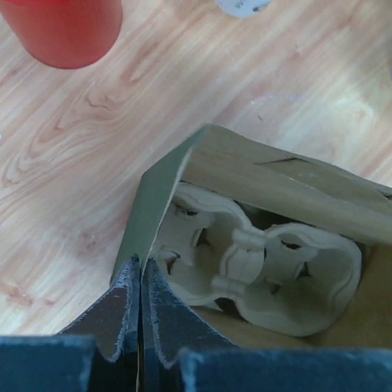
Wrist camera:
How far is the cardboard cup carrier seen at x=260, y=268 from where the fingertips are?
My estimate: 25.1 cm.
